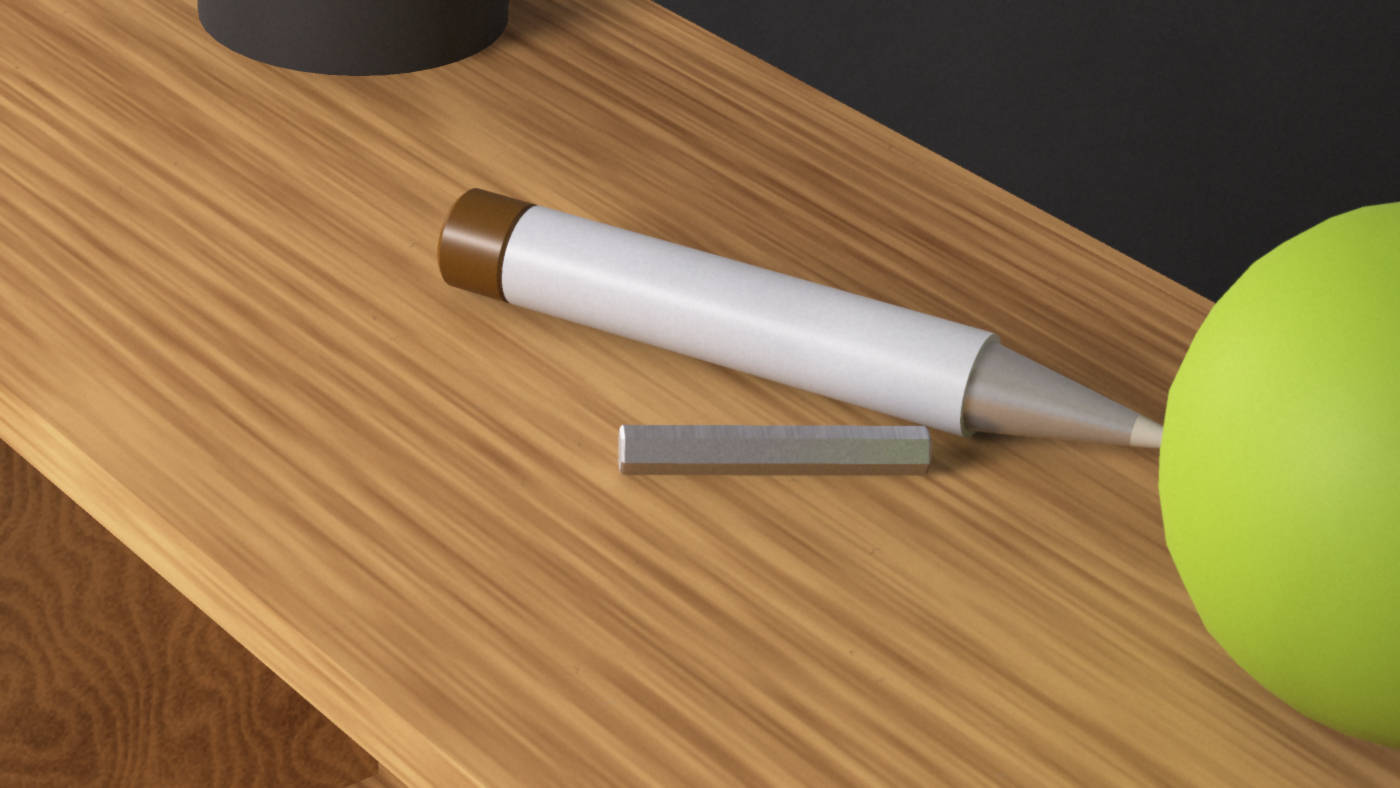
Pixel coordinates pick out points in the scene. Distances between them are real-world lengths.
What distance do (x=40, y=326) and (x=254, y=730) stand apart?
279 mm

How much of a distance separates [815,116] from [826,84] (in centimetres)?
55.3

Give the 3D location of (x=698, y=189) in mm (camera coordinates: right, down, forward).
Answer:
(0, -36, 554)

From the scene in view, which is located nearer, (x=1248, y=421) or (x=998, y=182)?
(x=1248, y=421)

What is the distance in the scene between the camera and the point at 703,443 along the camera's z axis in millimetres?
468

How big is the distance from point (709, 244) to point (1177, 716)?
14.5 centimetres

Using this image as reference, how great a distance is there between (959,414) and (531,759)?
0.102 m

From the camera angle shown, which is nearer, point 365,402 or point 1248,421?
point 1248,421

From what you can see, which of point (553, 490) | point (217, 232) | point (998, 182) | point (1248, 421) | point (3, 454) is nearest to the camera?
point (1248, 421)

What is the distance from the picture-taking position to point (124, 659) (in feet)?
2.375

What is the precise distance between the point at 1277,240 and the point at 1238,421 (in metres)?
0.690

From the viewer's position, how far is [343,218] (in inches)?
21.11

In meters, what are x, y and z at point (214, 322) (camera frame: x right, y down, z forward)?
(-0.078, -0.011, 0.503)

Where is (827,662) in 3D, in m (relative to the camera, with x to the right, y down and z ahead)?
(0.017, 0.037, 0.432)

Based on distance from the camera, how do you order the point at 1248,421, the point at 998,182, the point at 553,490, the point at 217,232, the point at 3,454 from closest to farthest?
the point at 1248,421 → the point at 553,490 → the point at 217,232 → the point at 3,454 → the point at 998,182

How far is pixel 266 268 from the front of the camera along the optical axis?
519 millimetres

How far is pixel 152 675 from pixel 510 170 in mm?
225

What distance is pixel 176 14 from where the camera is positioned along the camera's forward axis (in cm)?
60.5

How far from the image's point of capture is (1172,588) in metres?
0.453

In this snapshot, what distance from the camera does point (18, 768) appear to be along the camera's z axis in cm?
71.7

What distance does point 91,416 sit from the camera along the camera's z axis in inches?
18.73

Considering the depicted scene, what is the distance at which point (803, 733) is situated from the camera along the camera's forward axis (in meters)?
0.417
